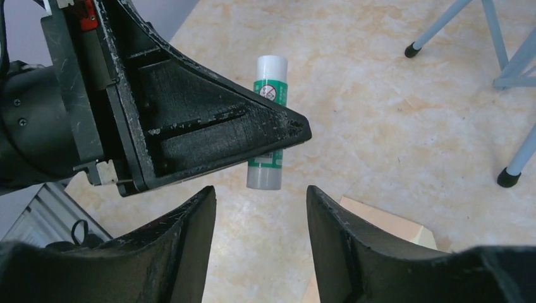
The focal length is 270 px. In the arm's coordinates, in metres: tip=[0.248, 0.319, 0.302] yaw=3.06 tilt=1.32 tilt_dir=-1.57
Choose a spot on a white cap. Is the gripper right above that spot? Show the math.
White cap: at (272, 64)
Where the gripper would land: (260, 191)
Offset right in the image ≈ 0.016 m
Offset up in the image ≈ 0.062 m
Image right, in the arm's axes = (cos(yaw), sin(yaw)) = (cos(3.06), sin(3.06)) = (-0.997, 0.082)
Image up, in the arm's axes = (-sin(yaw), cos(yaw)) = (-0.082, -0.997)
Move = offset right · image right + offset up · image up = 0.016 · (-0.997, 0.082) + 0.062 · (-0.082, -0.997) = (-0.021, -0.061) m
New position = tip + move = (0.248, 0.319) + (-0.021, -0.061) = (0.227, 0.258) m
Length of the move = √((-0.021)² + (-0.061)²) = 0.065 m
Lined up (within 0.02 m)? 0.065 ≥ 0.02, so no
